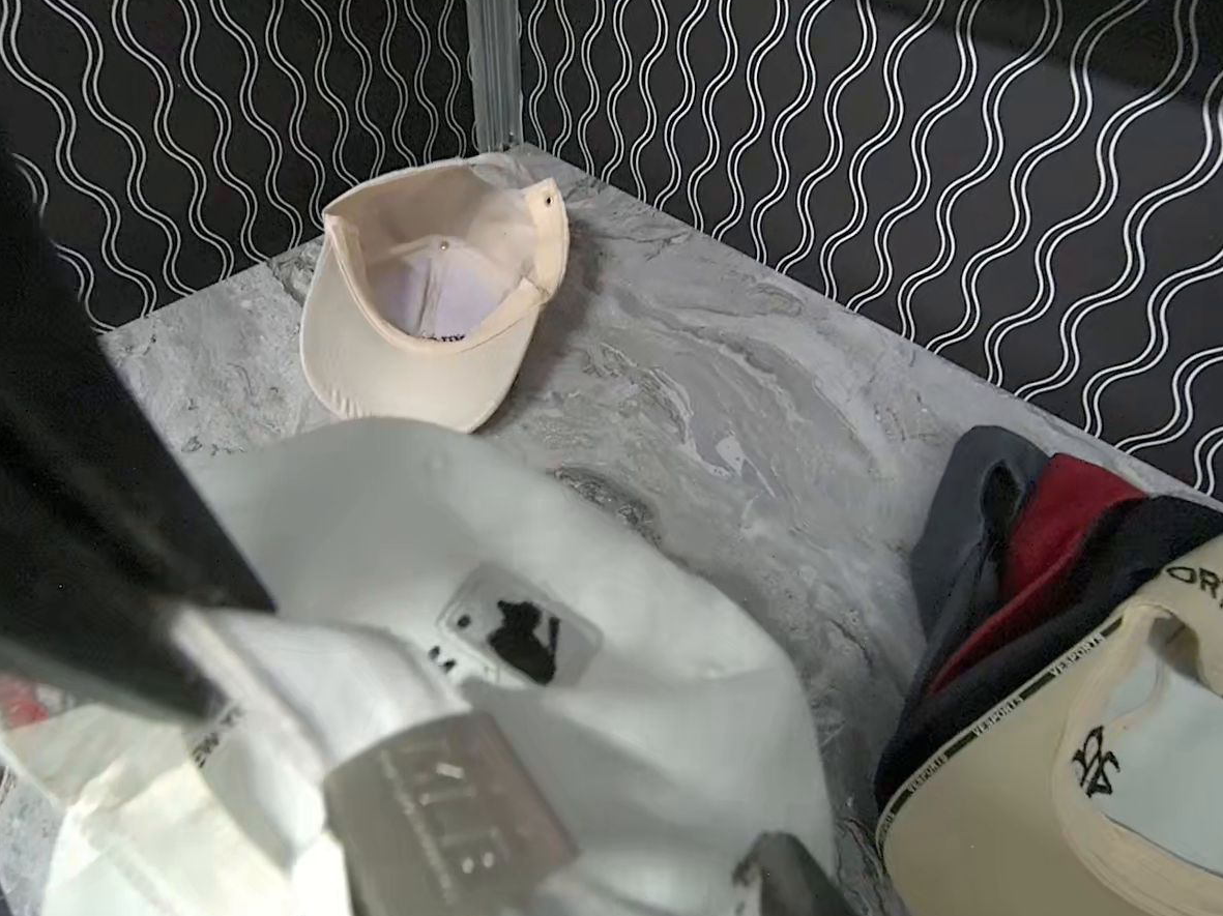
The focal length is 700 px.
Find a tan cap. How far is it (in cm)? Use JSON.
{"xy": [442, 244], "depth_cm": 67.4}
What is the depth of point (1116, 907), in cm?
30.8
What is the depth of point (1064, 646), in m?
0.283
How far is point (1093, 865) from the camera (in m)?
0.308
